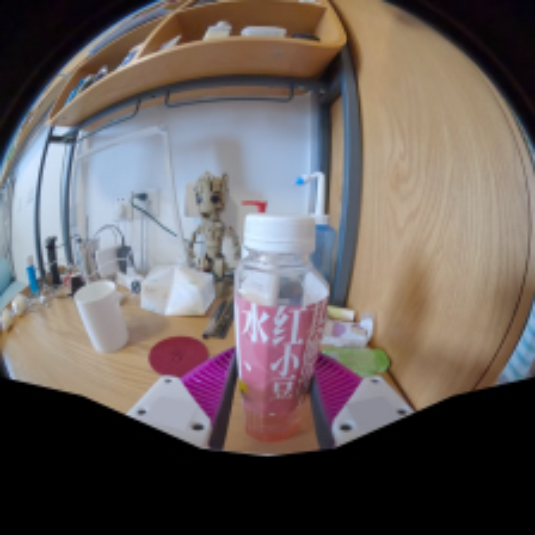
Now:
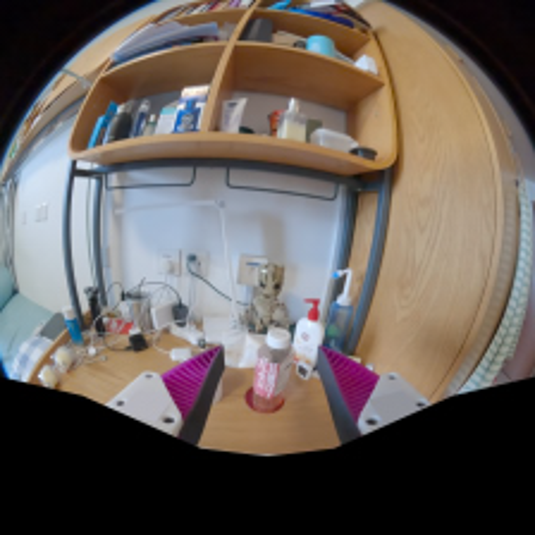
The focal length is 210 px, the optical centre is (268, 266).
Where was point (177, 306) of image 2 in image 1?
[121, 249]
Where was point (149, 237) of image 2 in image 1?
[107, 185]
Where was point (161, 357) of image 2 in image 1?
hidden
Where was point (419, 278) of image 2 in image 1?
[414, 140]
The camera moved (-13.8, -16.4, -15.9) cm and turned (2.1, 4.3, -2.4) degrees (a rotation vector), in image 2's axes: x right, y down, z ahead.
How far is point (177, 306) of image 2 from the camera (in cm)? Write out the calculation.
Same point in image 1: (121, 249)
Lens distortion: too large to triangulate
Depth ≈ 56.3 cm
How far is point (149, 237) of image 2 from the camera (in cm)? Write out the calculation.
Same point in image 1: (107, 185)
Lens distortion: too large to triangulate
Depth ≈ 58.8 cm
